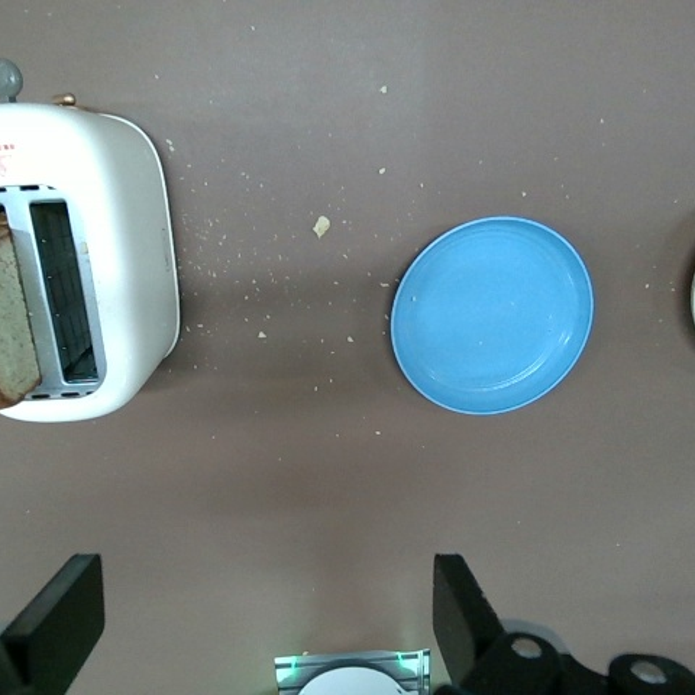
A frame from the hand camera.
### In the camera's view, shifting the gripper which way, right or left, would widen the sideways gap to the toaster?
right

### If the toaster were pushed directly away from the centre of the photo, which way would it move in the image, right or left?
left

